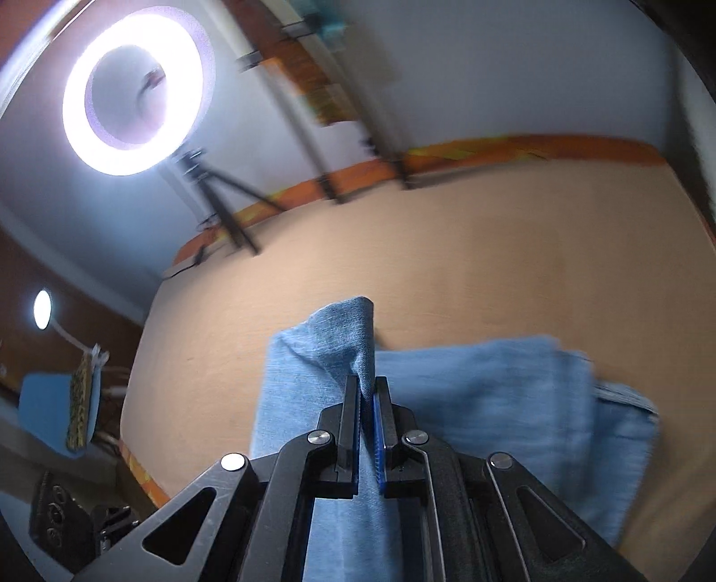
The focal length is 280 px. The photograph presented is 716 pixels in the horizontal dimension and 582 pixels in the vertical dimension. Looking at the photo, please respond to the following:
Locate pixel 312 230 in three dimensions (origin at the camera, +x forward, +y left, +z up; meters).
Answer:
(0.376, 0.065, 0.109)

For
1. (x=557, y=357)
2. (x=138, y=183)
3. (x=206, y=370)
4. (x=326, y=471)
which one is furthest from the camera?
(x=138, y=183)

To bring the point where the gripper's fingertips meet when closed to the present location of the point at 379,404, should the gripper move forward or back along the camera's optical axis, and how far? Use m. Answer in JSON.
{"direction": "back", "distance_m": 0.036}

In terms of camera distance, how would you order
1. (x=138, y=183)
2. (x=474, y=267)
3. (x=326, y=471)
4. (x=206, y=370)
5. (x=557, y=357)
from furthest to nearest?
(x=138, y=183) → (x=206, y=370) → (x=474, y=267) → (x=557, y=357) → (x=326, y=471)

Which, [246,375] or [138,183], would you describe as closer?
[246,375]

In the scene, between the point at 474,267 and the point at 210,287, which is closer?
the point at 474,267

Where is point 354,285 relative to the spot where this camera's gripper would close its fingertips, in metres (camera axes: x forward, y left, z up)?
(0.165, 0.005, 0.059)

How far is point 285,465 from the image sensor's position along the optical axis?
62mm

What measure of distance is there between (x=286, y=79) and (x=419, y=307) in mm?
303

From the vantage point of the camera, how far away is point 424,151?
0.349 meters

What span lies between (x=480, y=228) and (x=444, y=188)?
84 millimetres

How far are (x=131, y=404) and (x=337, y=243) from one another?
1.958 feet

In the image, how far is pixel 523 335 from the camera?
0.632ft

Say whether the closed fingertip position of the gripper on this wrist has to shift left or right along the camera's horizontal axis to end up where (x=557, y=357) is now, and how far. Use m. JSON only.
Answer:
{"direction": "right", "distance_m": 0.133}

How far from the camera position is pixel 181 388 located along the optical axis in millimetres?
357

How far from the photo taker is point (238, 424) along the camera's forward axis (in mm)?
271

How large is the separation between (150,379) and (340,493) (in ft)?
1.865

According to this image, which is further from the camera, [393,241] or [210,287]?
[210,287]

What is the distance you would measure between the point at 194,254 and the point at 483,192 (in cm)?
62.2

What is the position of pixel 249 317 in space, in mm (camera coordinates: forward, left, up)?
(348, 146, -14)

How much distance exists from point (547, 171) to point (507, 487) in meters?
0.352

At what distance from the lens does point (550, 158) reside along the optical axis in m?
0.256

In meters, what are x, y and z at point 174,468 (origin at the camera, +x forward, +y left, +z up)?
(0.288, 0.276, -0.242)

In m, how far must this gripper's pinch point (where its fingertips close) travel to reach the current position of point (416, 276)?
0.162

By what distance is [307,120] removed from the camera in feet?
1.077

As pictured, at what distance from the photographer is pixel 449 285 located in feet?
0.803

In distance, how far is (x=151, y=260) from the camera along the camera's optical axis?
78.9 cm
